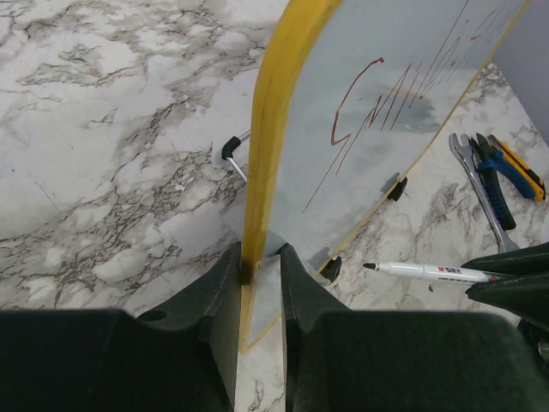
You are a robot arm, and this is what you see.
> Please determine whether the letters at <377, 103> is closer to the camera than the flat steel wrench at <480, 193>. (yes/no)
yes
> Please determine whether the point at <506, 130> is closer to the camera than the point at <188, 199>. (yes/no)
no
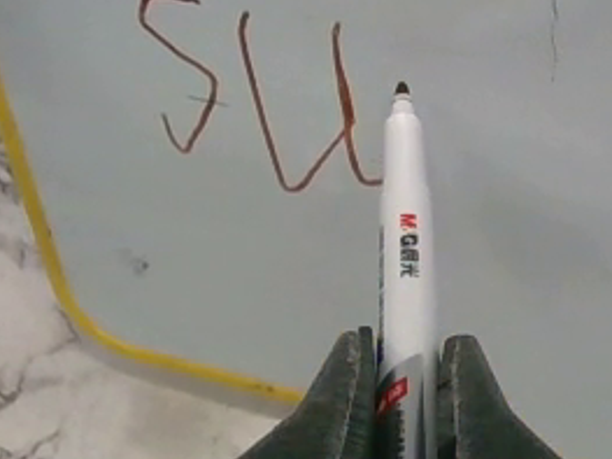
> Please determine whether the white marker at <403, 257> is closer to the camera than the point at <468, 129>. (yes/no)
yes
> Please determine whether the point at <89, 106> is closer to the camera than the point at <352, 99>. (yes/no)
no
